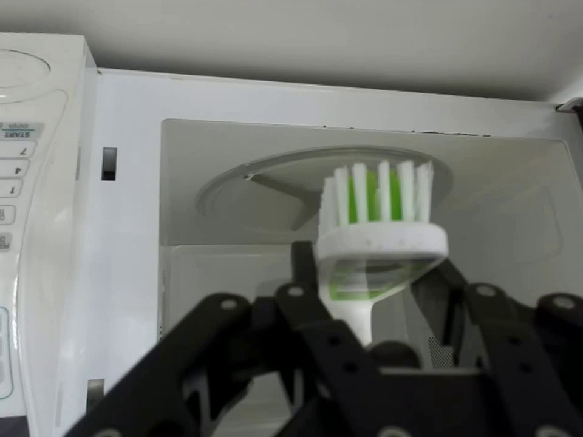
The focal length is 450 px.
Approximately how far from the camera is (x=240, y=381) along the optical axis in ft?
0.389

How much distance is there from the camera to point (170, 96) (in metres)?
0.323

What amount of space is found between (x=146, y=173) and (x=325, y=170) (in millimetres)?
181

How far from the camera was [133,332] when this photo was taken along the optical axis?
0.829 feet

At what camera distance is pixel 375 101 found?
0.368 m

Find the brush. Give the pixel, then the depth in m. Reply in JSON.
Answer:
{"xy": [383, 240], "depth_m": 0.142}

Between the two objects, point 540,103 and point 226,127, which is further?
point 540,103

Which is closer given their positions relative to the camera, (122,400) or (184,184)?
(122,400)

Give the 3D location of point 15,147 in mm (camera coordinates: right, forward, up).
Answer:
(-157, 250, 41)

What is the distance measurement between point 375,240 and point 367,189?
22 millimetres

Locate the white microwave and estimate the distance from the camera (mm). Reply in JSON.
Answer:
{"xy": [254, 98], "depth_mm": 342}

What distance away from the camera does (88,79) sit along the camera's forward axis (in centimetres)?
28.5

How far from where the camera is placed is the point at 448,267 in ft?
0.474

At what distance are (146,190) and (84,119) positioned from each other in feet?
0.184

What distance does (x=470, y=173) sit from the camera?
46.0 cm

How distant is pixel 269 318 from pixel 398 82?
1.054 ft

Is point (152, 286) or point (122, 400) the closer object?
point (122, 400)

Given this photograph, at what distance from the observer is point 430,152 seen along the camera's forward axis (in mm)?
407

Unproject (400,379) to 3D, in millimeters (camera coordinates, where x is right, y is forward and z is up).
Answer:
(23, 93, -34)

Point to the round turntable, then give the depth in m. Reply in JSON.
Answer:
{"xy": [325, 161], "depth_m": 0.401}
